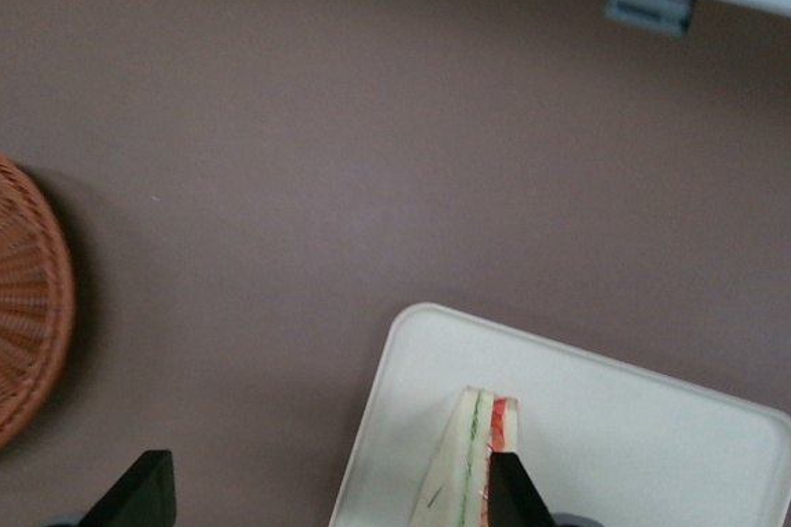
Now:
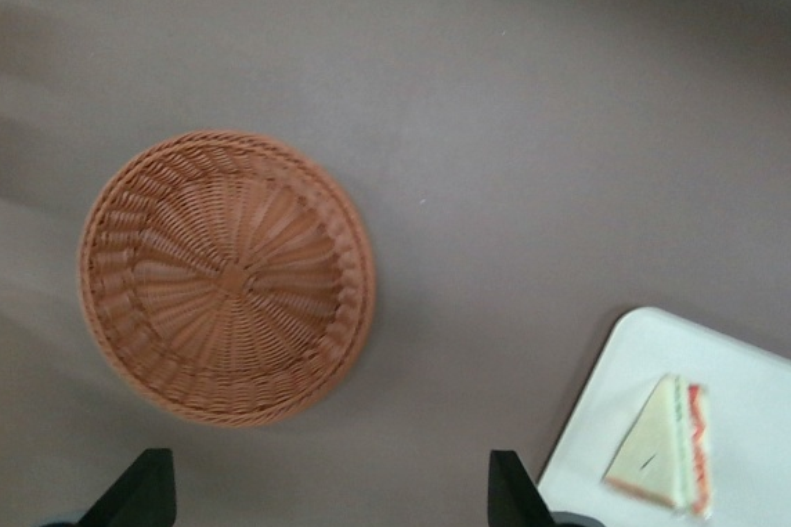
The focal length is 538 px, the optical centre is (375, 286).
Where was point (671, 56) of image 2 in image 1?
[417, 19]
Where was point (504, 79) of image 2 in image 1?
[235, 57]
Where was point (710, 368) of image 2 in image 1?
[521, 376]
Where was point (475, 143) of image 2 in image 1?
[208, 128]
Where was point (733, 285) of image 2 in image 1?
[532, 270]
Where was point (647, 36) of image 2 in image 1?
[388, 1]
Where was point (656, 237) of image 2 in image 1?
[430, 219]
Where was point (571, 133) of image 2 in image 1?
[316, 109]
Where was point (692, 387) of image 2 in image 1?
[499, 401]
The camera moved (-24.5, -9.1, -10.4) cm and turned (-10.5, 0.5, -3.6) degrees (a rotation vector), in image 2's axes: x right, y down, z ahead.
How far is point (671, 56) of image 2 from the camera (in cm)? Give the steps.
Match in image 1: (417, 19)
Lens distortion: small
Corrected for the turn = (417, 19) rotated by (10.5, -0.5, 3.6) degrees = (439, -114)
Disparity in x = 439 - 671 = -232 px
Pixels from centre = 439 - 375 = 64 px
Depth = (focal length * move right - pixels from centre * move ahead) / disparity = (538 * (-24.5) - 64 * (-10.4)) / (-232) = (-13181 - (-665.6)) / (-232) = -12515.4 / (-232) = 53.9 cm
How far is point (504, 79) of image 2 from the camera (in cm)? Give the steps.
Match in image 1: (235, 57)
Lens distortion: small
Corrected for the turn = (235, 57) rotated by (10.5, -0.5, 3.6) degrees = (234, -81)
Disparity in x = 234 - 504 = -270 px
Pixels from centre = 234 - 375 = -141 px
Depth = (focal length * move right - pixels from centre * move ahead) / disparity = (538 * (-24.5) - (-141) * (-10.4)) / (-270) = (-13181 - 1466.4) / (-270) = -14647.4 / (-270) = 54.2 cm
